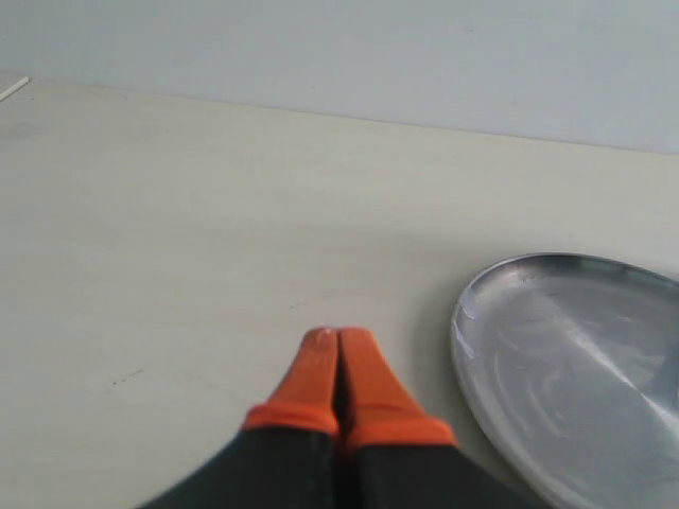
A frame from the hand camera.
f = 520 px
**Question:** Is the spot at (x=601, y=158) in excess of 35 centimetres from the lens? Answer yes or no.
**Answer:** yes

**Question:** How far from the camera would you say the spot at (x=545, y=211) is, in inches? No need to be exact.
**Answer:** 21

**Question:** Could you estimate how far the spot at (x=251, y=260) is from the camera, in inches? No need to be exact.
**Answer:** 16

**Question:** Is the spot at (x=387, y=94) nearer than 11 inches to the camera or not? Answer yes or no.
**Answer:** no

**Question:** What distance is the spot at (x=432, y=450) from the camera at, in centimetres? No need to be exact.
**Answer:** 7

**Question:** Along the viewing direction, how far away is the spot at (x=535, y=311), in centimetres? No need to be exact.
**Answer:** 39

